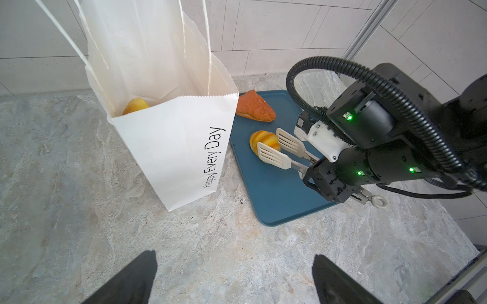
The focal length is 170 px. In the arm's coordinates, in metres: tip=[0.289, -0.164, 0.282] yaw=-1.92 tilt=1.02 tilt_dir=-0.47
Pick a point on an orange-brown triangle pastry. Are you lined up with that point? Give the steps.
Orange-brown triangle pastry: pixel (254, 108)
Where the gripper would land, going straight down: (206, 267)
Gap right in the image ≈ 0.102 m
Gap up in the image ≈ 0.362 m
Image right, in the arm's axes = (cos(yaw), sin(yaw)) = (cos(-1.92), sin(-1.92)) = (-0.342, -0.940)
Image up, in the arm's axes = (-sin(yaw), cos(yaw)) = (0.940, -0.342)
Move = gap right × image right + gap up × image up = 0.102 × (-0.342, -0.940) + 0.362 × (0.940, -0.342) = (0.305, -0.220) m
New position = tip + move = (0.289, -0.164) + (0.305, -0.220) = (0.594, -0.384) m
Length of the move = √(0.305² + (-0.220)²) = 0.376 m
Lined up (within 0.02 m)? 0.376 ≥ 0.02, so no
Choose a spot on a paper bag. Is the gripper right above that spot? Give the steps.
Paper bag: pixel (171, 147)
Where the gripper would land, going straight down: (206, 267)
Gap right in the image ≈ -0.058 m
Gap up in the image ≈ 0.103 m
Image right, in the arm's axes = (cos(yaw), sin(yaw)) = (cos(-1.92), sin(-1.92)) = (-0.342, -0.940)
Image up, in the arm's axes = (-sin(yaw), cos(yaw)) = (0.940, -0.342)
Move = gap right × image right + gap up × image up = -0.058 × (-0.342, -0.940) + 0.103 × (0.940, -0.342) = (0.117, 0.019) m
New position = tip + move = (0.289, -0.164) + (0.117, 0.019) = (0.406, -0.145) m
Length of the move = √(0.117² + 0.019²) = 0.119 m
Lined up (within 0.02 m)? 0.119 ≥ 0.02, so no
